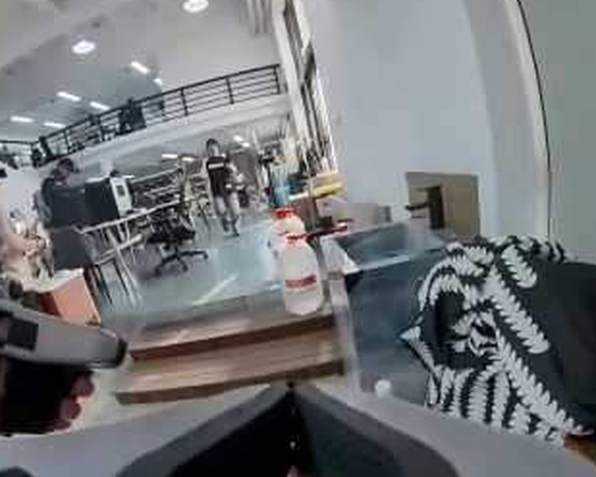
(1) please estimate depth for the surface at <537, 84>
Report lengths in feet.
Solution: 2.5 feet
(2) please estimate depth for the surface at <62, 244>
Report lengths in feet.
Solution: 7.4 feet
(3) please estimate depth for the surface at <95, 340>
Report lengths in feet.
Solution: 0.5 feet
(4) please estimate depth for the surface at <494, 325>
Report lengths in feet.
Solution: 1.6 feet
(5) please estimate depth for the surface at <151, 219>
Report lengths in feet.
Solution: 11.4 feet
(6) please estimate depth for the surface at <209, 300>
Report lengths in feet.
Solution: 7.4 feet
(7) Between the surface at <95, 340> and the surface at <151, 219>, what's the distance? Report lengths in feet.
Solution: 12.3 feet
